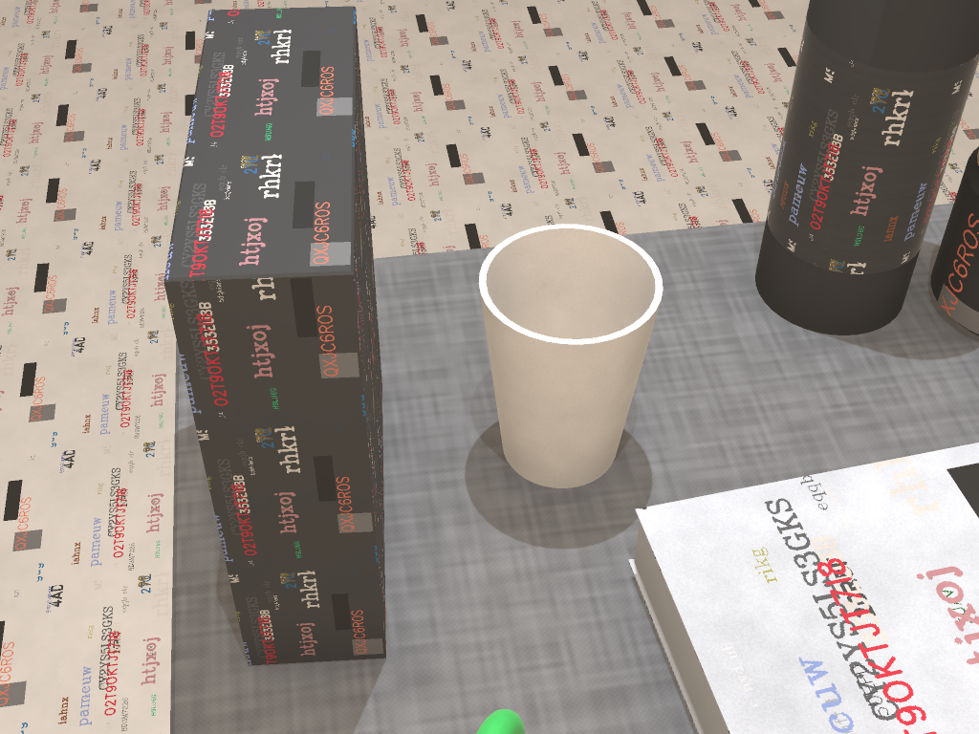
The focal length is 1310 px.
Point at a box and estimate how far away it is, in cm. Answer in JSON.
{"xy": [285, 330], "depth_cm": 38.7}
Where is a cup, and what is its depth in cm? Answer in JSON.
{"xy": [563, 378], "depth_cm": 51.5}
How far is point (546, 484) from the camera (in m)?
0.575
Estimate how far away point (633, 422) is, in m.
0.604
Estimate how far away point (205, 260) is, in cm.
37.6
